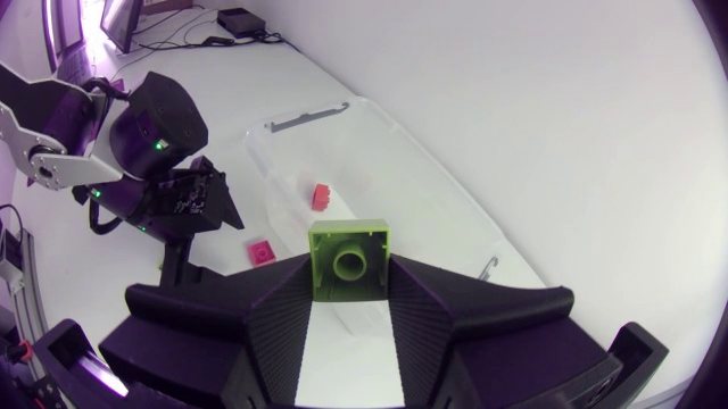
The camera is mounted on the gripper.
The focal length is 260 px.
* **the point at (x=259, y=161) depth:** 9.4 inches
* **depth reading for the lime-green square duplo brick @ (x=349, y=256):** 3.9 inches
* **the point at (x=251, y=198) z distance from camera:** 15.9 inches
